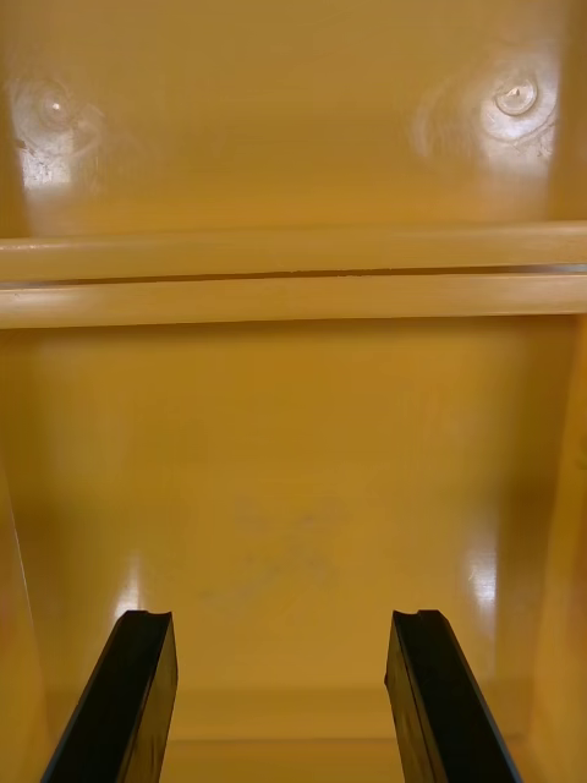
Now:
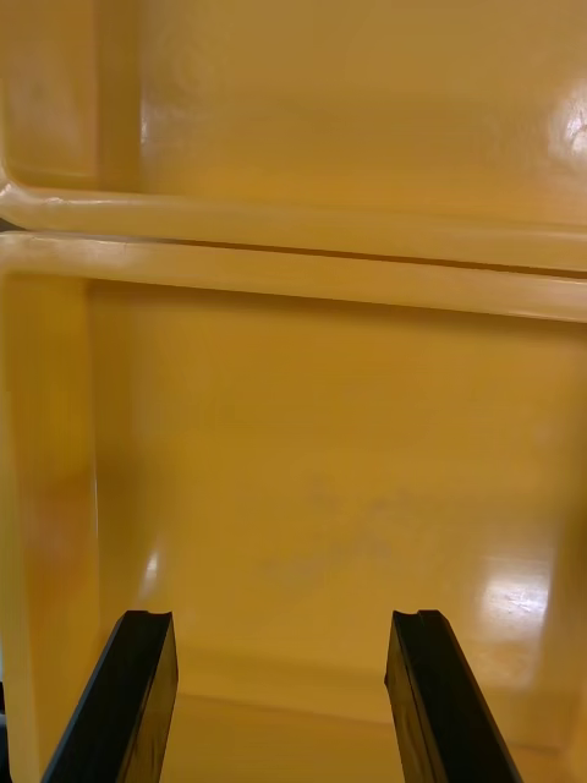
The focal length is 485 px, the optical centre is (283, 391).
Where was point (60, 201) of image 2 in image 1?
out of view
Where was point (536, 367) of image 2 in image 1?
[448, 360]
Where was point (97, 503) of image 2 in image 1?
[22, 557]
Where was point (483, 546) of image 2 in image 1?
[425, 544]
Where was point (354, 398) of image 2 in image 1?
[272, 413]
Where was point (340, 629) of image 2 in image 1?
[296, 650]
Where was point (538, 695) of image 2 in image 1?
[502, 684]
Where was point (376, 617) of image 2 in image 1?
[329, 632]
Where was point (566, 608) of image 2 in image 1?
[515, 594]
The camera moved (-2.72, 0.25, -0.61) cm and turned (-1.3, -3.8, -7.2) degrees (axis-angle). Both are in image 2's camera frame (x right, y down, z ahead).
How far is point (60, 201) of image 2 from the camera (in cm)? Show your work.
Match in image 1: out of view, so can't triangulate
Depth by eye ≈ 17.5 cm
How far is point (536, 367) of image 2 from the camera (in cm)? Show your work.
Match in image 1: (448, 360)
Lens distortion: small
Without the rotation = (448, 360) rotated by (1.3, 3.8, 7.2) degrees = (488, 372)
Shift in x = 488 − 536 = -48 px
Pixels from centre = 488 − 283 = 205 px
Depth = (focal length × move right − pixels from centre × move ahead) / shift = (485 × (-2.72) − 205 × (-0.61)) / (-48) = (-1319.2 − (-125.05)) / (-48) = -1194.15 / (-48) = 24.9 cm
